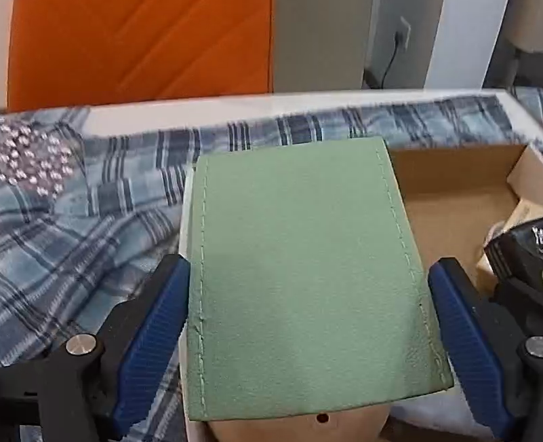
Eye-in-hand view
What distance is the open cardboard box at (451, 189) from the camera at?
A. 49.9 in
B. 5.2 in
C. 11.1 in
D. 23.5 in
C.
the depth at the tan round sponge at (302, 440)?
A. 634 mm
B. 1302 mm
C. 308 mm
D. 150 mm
D.
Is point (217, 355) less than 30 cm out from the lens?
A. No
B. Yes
B.
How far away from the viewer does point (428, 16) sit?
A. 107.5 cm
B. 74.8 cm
A.
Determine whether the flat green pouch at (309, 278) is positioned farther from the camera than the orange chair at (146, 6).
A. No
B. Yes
A.
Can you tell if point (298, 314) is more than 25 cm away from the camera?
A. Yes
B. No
B.
